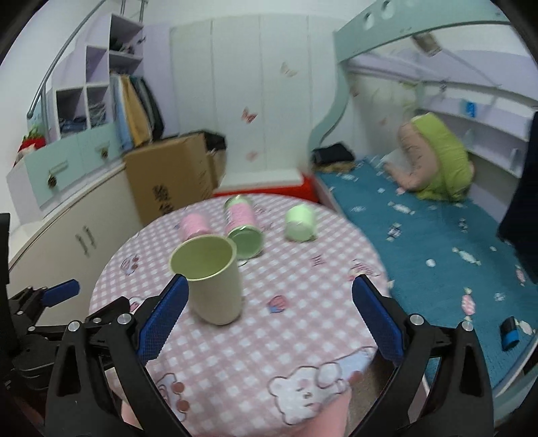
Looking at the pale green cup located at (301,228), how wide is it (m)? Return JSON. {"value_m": 0.057}
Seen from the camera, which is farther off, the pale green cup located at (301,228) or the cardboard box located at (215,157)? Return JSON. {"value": "cardboard box"}
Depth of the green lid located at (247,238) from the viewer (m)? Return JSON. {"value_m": 0.343}
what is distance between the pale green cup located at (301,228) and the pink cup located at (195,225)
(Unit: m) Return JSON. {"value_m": 0.196}
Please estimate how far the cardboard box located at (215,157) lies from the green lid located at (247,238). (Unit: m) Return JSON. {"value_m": 1.252}
